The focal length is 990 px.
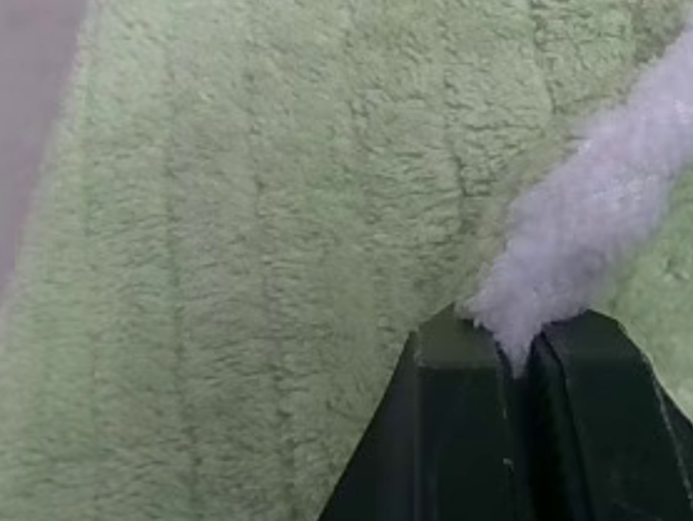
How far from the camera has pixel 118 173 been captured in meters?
0.120

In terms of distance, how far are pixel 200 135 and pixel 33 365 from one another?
3.2cm

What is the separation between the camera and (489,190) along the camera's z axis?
4.02 inches

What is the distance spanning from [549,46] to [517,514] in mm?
61

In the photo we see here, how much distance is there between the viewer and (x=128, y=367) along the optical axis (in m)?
0.106

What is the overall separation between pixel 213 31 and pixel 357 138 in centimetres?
2.8

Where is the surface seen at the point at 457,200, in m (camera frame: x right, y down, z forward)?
(0.012, -0.006, 0.104)

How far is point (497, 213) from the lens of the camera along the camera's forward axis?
0.321 feet

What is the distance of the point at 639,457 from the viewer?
6.6 cm

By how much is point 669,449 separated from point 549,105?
0.048 m

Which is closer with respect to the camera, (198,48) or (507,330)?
(507,330)

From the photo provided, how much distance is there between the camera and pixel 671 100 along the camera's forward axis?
97 millimetres

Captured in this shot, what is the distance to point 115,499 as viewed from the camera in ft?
0.322

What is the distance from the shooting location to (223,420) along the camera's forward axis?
3.95 inches

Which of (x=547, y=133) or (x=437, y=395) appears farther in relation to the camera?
(x=547, y=133)

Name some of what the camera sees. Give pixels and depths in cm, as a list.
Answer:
- white edging (664, 118): 9.6 cm

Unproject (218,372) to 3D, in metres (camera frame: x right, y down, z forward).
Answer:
(-0.013, 0.012, 0.103)

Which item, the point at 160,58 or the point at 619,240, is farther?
the point at 160,58
